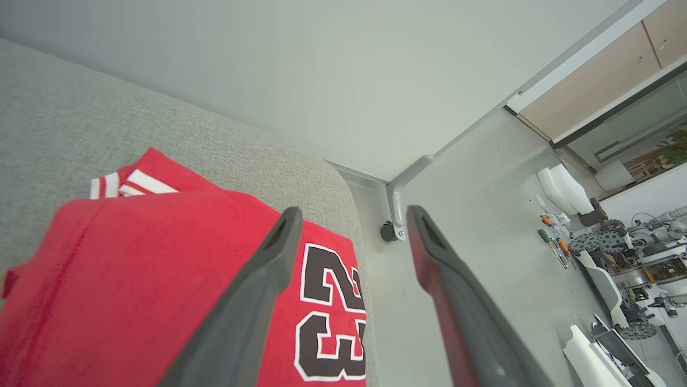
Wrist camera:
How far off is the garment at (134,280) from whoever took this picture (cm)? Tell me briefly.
Maybe 13.5 centimeters.
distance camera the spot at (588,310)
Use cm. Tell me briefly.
The spot at (588,310) sits about 153.3 centimeters away.
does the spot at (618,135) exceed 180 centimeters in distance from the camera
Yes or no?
yes
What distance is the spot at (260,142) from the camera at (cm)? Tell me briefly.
About 29.2 centimeters.
